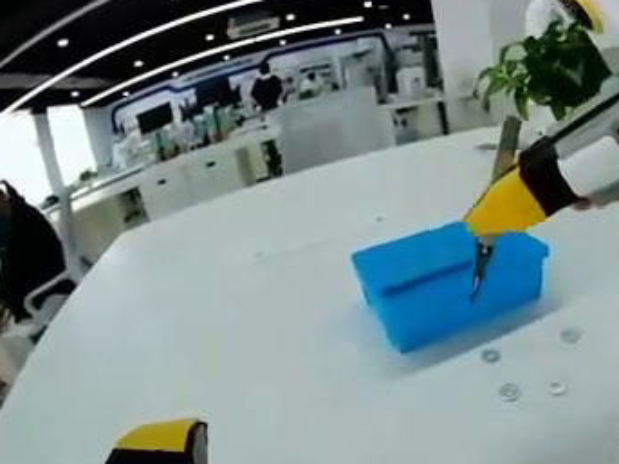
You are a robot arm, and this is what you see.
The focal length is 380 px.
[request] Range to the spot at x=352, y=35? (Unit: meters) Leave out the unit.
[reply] 4.972
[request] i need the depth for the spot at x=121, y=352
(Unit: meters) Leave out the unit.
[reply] 0.455
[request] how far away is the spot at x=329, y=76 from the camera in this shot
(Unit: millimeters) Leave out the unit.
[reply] 5122
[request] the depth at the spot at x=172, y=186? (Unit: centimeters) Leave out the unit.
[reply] 263.4
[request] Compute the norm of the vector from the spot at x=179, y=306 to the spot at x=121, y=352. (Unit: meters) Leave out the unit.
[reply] 0.116
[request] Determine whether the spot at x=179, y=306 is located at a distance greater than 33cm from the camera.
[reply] yes
